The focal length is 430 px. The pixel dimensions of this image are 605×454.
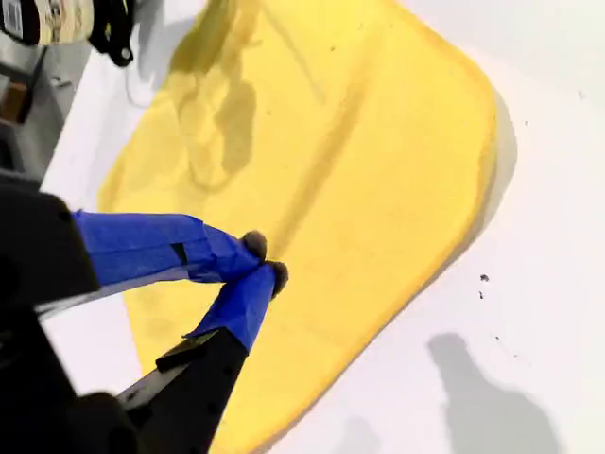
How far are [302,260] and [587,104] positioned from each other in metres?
0.178

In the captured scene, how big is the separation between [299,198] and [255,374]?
130mm

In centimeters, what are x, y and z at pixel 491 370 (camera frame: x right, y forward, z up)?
(8.9, 20.4, -6.8)

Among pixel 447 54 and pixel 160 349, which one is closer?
pixel 447 54

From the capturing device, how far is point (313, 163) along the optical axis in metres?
0.290

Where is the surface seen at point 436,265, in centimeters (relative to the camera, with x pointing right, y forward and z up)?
(6.9, 22.5, -2.0)

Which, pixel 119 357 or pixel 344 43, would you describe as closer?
pixel 344 43

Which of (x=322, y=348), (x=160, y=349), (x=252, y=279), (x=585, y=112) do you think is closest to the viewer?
(x=252, y=279)

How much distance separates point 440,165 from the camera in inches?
8.98

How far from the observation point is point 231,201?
0.347 meters

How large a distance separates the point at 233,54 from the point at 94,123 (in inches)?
12.12

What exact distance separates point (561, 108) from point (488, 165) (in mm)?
39

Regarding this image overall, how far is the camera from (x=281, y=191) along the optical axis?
30.8cm

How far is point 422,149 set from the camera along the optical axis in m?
0.236

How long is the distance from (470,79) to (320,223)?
12.1 cm

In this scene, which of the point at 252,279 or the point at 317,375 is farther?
the point at 317,375

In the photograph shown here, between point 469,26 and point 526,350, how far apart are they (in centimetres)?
16.5

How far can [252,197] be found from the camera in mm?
329

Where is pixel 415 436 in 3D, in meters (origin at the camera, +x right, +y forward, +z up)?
(0.057, 0.223, -0.109)

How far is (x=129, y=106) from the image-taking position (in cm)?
50.7

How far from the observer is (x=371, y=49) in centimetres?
26.4

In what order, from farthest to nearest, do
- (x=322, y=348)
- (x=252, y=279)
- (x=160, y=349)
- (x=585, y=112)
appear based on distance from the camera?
(x=160, y=349)
(x=322, y=348)
(x=585, y=112)
(x=252, y=279)

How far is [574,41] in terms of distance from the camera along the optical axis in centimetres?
19.3
